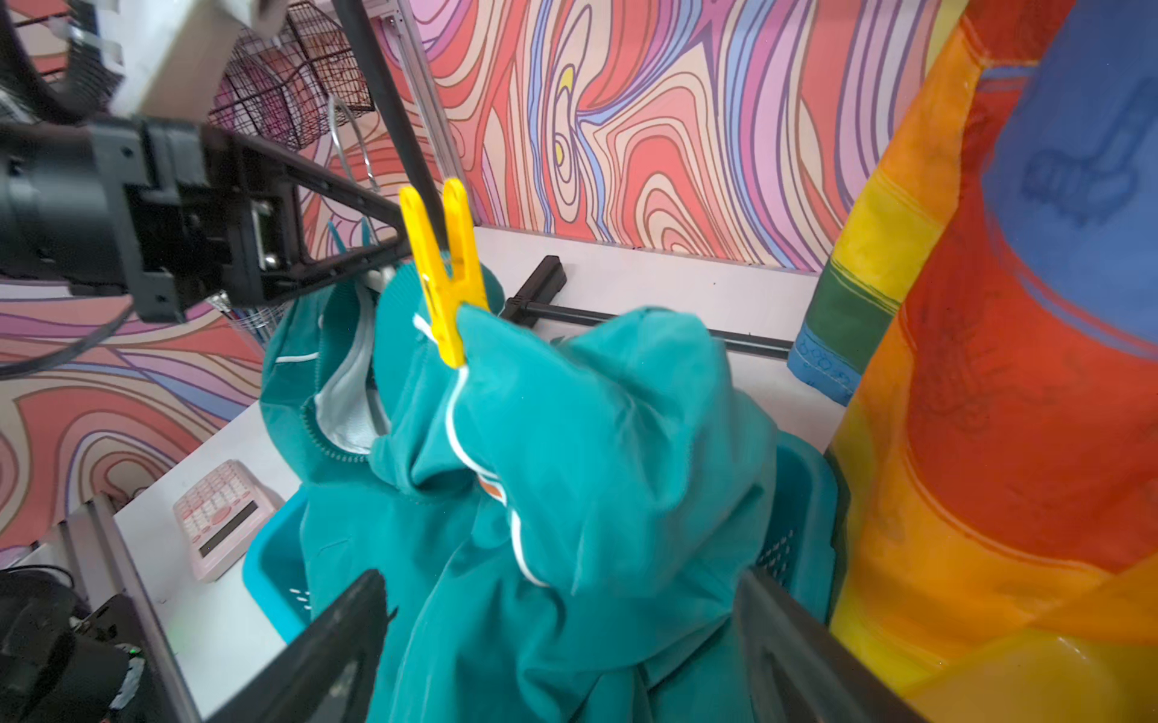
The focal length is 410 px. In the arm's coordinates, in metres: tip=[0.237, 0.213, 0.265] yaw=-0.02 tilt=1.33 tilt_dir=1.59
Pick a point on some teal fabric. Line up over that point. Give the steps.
Teal fabric: at (492, 636)
Where the gripper would land: (603, 690)
Gap right in the picture ≈ -0.036 m
Gap up in the picture ≈ 0.010 m
Picture right, in the arm's axes = (cos(yaw), sin(yaw)) = (cos(-0.02), sin(-0.02)) = (1.000, -0.020)
Picture up, in the arm's axes = (-sin(yaw), cos(yaw)) = (0.020, 1.000)
Move = gap right × picture right + gap up × picture up = -0.036 × (1.000, -0.020) + 0.010 × (0.020, 1.000) = (-0.036, 0.011) m
New position = tip + move = (0.237, 0.213) + (-0.036, 0.011) = (0.201, 0.224) m
Length of the move = √((-0.036)² + 0.011²) = 0.038 m
Lined up before moving (within 0.02 m)? 0.038 ≥ 0.02, so no
